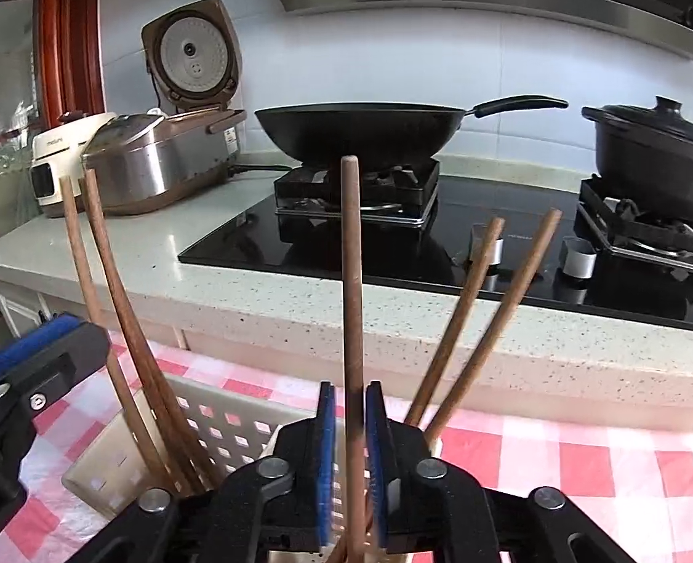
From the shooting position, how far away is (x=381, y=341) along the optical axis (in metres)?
0.296

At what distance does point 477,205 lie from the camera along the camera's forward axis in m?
0.559

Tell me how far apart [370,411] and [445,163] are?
73.9 centimetres

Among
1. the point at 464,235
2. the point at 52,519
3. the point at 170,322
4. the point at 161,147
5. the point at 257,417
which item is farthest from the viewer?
the point at 161,147

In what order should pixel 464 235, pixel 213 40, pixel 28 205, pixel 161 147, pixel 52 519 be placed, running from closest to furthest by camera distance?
pixel 52 519
pixel 464 235
pixel 161 147
pixel 213 40
pixel 28 205

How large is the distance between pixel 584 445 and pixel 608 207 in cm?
32.1

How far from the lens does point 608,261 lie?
388mm

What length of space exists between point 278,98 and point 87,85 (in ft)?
2.300

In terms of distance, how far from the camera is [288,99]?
2.692 ft

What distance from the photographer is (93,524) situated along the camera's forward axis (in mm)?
218

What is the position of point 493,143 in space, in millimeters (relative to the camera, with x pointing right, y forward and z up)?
(312, 730, 298)

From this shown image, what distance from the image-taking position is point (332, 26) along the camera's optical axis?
0.703m

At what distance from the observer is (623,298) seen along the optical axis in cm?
31.6

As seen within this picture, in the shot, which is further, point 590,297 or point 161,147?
point 161,147

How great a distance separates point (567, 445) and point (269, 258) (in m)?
0.359

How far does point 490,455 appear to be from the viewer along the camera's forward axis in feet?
0.936

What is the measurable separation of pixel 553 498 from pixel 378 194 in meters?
0.460

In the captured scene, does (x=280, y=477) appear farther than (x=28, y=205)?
No

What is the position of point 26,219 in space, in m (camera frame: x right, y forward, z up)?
(-1.149, 0.994, 0.245)

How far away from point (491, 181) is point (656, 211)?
359 mm

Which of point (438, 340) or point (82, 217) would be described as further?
point (82, 217)

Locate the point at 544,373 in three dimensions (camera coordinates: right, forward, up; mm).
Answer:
(155, 262, -70)

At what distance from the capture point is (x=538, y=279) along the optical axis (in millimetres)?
350
